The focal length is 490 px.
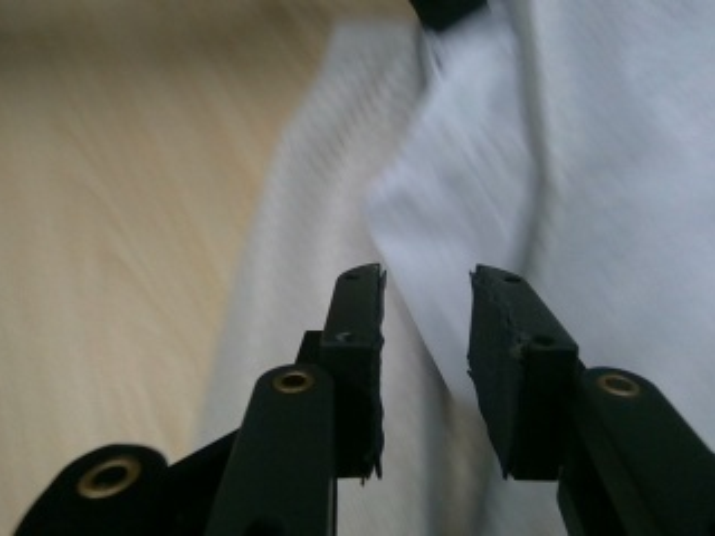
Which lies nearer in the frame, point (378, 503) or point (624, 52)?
point (378, 503)

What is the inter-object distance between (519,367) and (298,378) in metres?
0.03

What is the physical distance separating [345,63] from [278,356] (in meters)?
0.15

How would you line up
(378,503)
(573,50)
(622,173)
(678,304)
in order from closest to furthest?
1. (378,503)
2. (678,304)
3. (622,173)
4. (573,50)

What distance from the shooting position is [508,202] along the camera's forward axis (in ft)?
0.65

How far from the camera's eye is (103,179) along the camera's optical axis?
220 millimetres

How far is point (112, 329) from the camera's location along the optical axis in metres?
0.19

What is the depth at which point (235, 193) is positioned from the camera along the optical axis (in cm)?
21.1

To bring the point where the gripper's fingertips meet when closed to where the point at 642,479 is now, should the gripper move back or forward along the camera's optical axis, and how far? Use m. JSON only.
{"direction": "back", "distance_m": 0.062}

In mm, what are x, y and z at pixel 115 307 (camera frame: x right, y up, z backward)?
(-93, -15, -190)

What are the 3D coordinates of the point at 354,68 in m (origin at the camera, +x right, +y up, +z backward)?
(-0.001, 0.100, -0.242)

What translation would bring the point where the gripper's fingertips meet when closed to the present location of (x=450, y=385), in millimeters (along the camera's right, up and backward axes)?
(18, -34, -55)

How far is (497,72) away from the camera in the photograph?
0.23m

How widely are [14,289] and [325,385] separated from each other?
0.18 m

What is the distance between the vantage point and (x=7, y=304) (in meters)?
0.19

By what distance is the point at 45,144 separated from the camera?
23.2 cm

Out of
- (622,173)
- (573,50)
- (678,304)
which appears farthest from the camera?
(573,50)

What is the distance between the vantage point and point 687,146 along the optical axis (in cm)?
20.4

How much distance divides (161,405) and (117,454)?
0.12 metres

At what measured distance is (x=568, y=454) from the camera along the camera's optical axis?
68 millimetres

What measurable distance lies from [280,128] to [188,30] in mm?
91

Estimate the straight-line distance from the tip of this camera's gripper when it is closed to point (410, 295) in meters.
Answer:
0.07

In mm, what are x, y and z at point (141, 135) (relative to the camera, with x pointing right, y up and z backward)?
(-100, 62, -231)

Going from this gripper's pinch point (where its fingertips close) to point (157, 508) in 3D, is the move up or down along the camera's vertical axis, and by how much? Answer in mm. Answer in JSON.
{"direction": "down", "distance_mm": 20}

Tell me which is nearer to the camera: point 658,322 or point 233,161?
point 658,322

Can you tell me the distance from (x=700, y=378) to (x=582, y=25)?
0.563 ft

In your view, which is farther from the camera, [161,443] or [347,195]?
[347,195]
